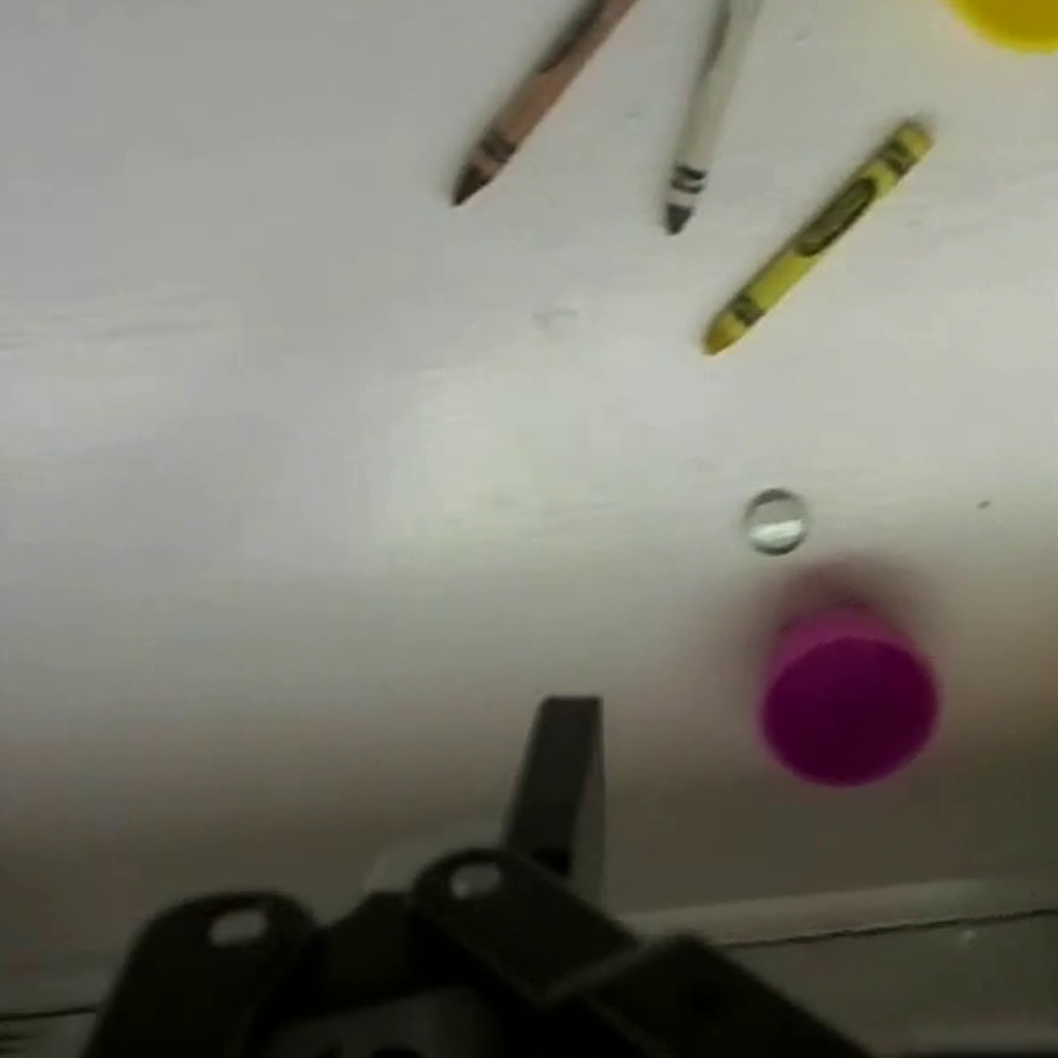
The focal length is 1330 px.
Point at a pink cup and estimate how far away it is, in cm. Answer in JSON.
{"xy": [846, 714], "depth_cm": 45.4}
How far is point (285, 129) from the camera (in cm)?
37.2
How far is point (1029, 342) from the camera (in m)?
0.414
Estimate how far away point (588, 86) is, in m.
0.372
